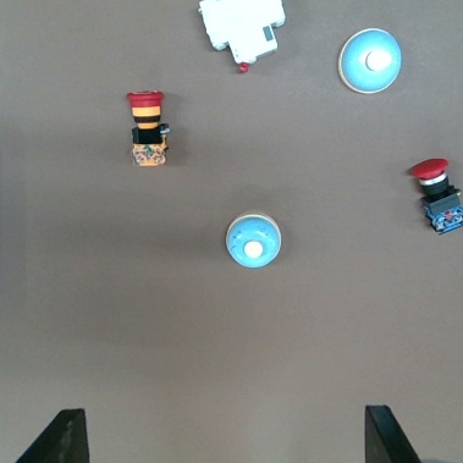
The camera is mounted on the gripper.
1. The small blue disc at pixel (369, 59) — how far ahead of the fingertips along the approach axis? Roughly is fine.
0.32 m
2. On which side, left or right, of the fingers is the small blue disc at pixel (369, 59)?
right
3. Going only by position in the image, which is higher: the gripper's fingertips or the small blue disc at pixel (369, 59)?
the small blue disc at pixel (369, 59)
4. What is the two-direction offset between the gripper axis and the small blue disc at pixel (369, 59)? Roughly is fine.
0.12 m right / 0.20 m up
